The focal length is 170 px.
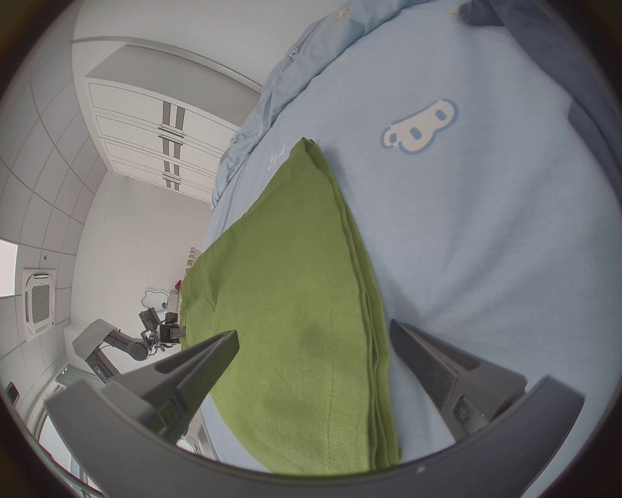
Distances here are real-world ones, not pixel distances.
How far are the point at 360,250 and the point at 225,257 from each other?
0.712ft

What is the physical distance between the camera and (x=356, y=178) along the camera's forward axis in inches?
4.38

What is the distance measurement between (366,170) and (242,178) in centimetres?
48.4

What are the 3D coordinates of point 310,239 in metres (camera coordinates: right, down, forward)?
(0.000, -0.007, 0.125)

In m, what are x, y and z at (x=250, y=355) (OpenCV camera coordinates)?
(-0.058, 0.103, 0.142)

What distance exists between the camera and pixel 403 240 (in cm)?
7.6

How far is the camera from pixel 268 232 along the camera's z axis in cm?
17.5

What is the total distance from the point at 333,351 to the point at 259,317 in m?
0.091

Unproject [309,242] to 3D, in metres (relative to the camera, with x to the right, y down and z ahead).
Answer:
(0.000, -0.006, 0.125)

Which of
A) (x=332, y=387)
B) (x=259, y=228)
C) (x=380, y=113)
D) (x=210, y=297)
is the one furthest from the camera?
(x=210, y=297)

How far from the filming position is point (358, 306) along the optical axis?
0.082 m

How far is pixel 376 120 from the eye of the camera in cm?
10.7

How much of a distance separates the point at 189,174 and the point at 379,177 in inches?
85.20

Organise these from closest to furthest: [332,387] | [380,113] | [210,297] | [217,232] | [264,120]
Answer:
[332,387] → [380,113] → [210,297] → [264,120] → [217,232]

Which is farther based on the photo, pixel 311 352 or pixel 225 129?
pixel 225 129

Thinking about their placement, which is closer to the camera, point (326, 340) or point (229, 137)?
point (326, 340)

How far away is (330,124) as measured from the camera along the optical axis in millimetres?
158

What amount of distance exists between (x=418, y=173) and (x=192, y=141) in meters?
1.694

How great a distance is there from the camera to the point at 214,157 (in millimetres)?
1297

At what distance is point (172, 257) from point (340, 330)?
140.95 inches

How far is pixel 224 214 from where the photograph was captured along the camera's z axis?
53.6 centimetres

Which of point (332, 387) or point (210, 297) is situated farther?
point (210, 297)

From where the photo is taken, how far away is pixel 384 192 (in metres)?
0.092
